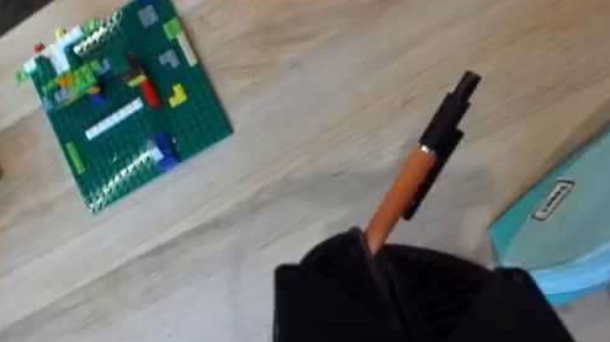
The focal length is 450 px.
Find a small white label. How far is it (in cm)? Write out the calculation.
Location: (547, 206)
Opposite edges: (538, 219), (568, 180)
Size in pixels = √((568 - 538)² + (219 - 180)²) = 49 px
Physical size ≈ 3.3 cm
Depth = focal length · physical size / size in pixels = 450 · 3.3 / 49 = 30.3 cm
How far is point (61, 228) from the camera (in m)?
0.444
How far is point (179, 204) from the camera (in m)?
0.416
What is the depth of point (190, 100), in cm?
41.2
